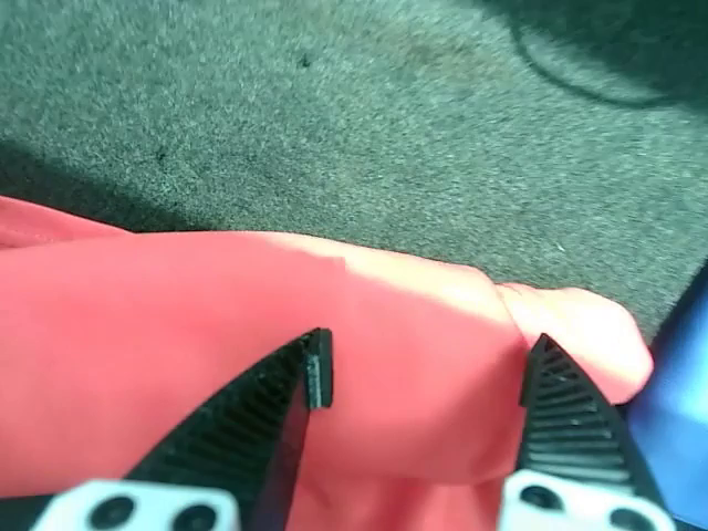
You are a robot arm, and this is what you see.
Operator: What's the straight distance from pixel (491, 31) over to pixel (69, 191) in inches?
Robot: 5.9 in
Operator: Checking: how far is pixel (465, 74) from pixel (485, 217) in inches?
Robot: 1.8 in
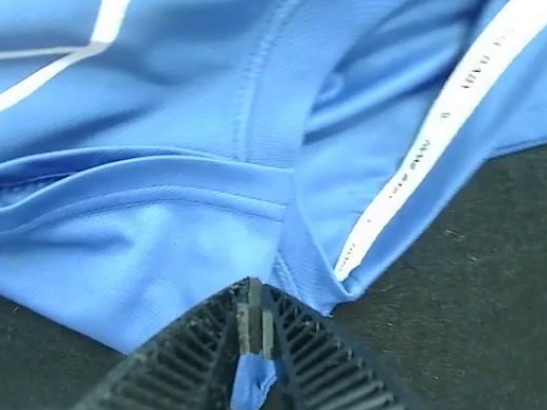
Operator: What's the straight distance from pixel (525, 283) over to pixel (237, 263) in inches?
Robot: 4.8 in
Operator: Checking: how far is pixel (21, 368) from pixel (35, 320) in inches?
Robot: 0.9 in
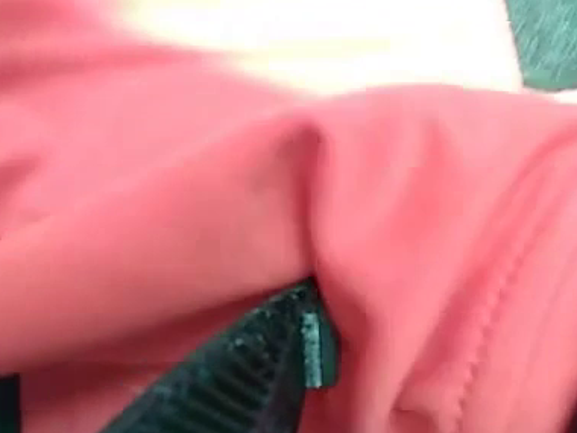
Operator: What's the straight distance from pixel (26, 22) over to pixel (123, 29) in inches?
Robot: 0.8 in
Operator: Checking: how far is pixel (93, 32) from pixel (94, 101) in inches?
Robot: 0.6 in
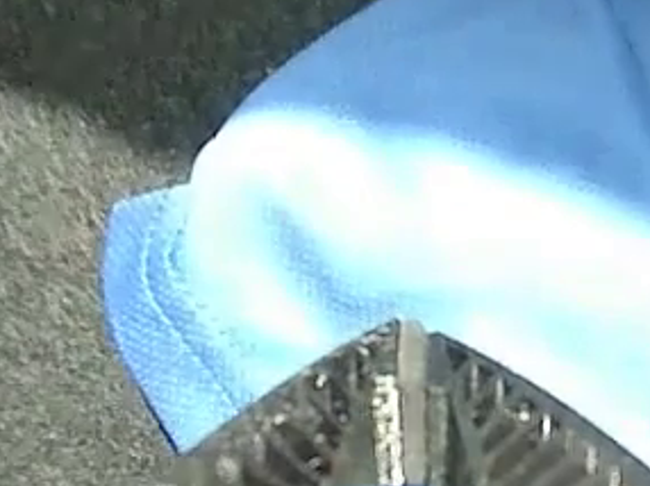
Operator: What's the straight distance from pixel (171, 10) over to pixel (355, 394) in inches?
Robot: 4.5 in
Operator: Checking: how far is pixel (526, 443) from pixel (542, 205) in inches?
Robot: 3.2 in
